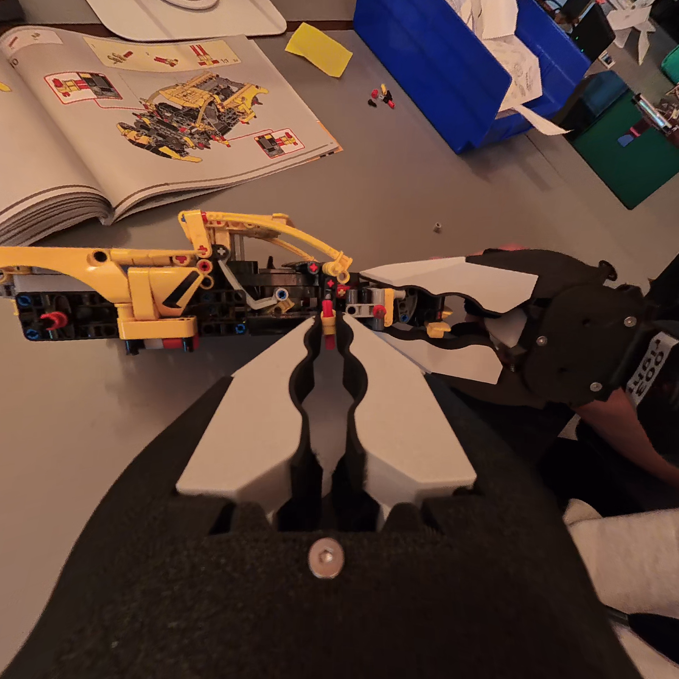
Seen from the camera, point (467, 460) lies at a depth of 7.0 centimetres.
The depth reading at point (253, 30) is 39.5 centimetres.
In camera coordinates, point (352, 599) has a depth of 4.4 centimetres.
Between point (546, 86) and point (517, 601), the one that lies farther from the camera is point (546, 86).
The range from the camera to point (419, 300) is 20.5 centimetres.
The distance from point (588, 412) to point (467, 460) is 30.7 centimetres.
